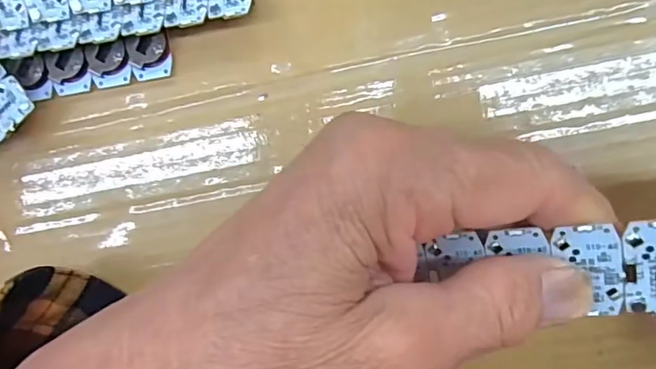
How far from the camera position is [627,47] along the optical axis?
197mm

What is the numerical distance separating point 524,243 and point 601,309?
1.18 inches

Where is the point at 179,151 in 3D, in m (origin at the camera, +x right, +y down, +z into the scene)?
(-0.064, -0.014, 0.225)

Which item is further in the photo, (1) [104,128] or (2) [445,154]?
(1) [104,128]

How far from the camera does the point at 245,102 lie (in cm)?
22.0

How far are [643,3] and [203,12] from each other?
17.1 centimetres

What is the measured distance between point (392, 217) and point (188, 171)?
0.135 m

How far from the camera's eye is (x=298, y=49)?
0.215 meters

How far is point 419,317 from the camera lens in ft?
0.383

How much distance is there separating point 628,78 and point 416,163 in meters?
0.133

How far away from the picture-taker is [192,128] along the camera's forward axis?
0.732 feet

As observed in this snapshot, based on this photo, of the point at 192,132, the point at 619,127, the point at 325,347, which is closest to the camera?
the point at 325,347

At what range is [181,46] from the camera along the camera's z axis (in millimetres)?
220

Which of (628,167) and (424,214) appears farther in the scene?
(628,167)

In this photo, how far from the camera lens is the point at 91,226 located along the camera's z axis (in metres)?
0.234

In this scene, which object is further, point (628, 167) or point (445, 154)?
point (628, 167)

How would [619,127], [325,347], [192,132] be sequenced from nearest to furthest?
[325,347]
[619,127]
[192,132]

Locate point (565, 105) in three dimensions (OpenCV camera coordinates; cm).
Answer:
(9.5, -3.1, 20.3)

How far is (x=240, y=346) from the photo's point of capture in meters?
0.115

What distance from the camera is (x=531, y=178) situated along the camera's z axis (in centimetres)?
12.9

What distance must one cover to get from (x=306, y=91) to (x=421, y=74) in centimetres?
4.8

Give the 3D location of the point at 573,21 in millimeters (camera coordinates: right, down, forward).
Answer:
(96, -63, 200)

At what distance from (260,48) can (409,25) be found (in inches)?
2.43
